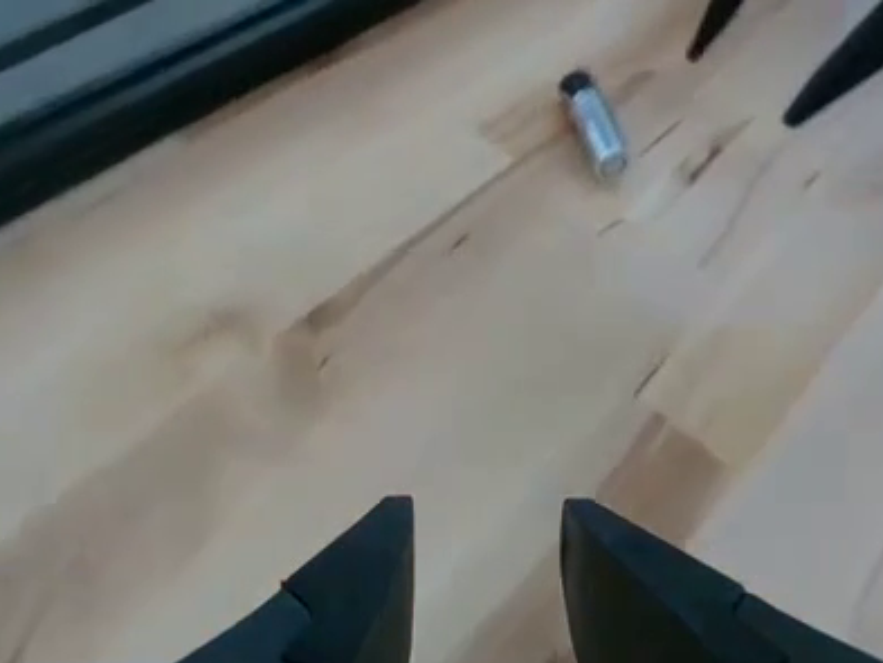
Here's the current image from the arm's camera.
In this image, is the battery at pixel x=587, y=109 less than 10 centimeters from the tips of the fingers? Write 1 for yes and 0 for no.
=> 0
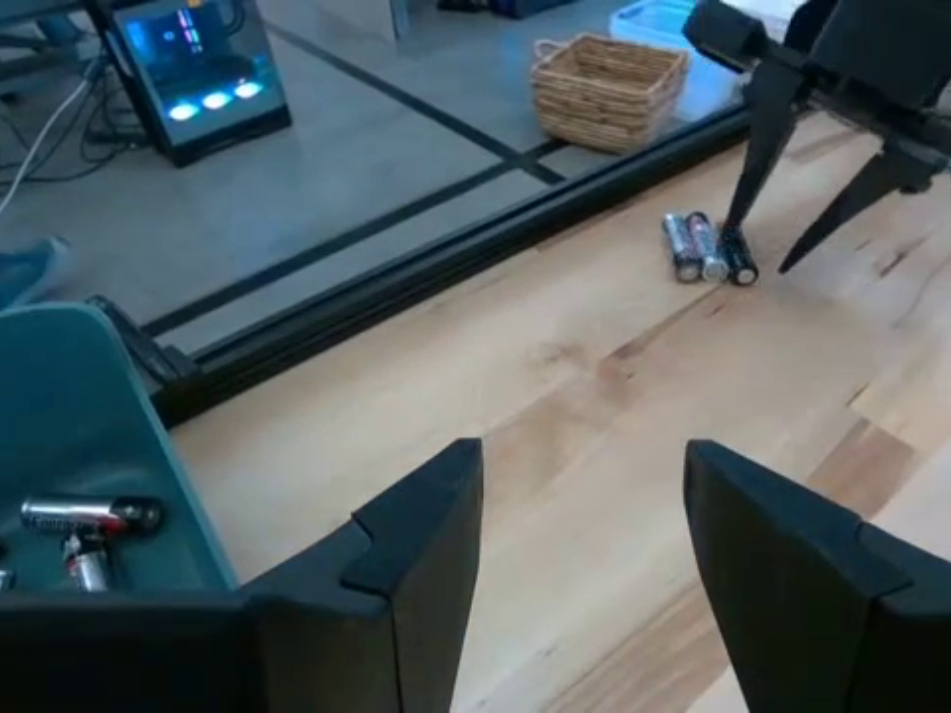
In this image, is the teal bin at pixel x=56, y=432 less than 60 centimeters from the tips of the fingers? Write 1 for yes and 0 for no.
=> 1
